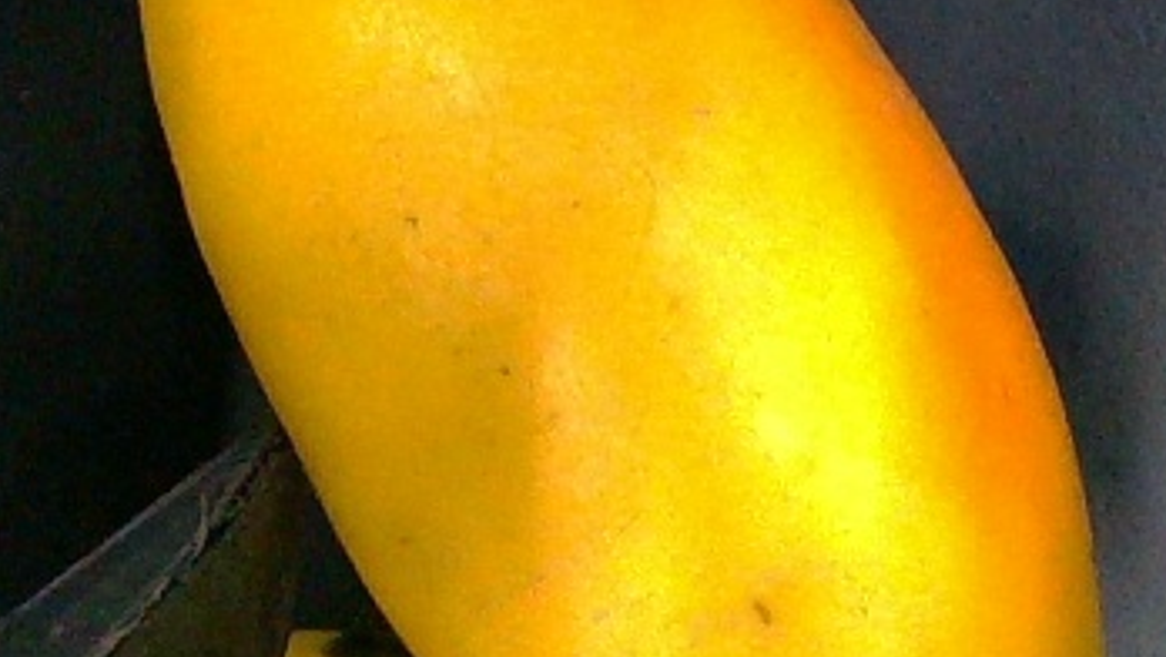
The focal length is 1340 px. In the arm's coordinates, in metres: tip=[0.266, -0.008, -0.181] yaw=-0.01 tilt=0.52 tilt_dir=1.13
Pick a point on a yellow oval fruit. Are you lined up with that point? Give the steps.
Yellow oval fruit: at (618, 286)
Where the gripper would land: (839, 469)
Error right in the picture ≈ -0.017 m
Error up in the picture ≈ 0.015 m
Picture right, in the arm's axes = (cos(yaw), sin(yaw)) = (cos(-0.01), sin(-0.01)) = (1.000, -0.010)
Picture up, in the arm's axes = (-sin(yaw), cos(yaw)) = (0.010, 1.000)
Move = error right × picture right + error up × picture up = -0.017 × (1.000, -0.010) + 0.015 × (0.010, 1.000) = (-0.017, 0.015) m
New position = tip + move = (0.266, -0.008) + (-0.017, 0.015) = (0.249, 0.007) m
Length of the move = √((-0.017)² + 0.015²) = 0.023 m
Lined up (within 0.02 m)? 0.023 ≥ 0.02, so no
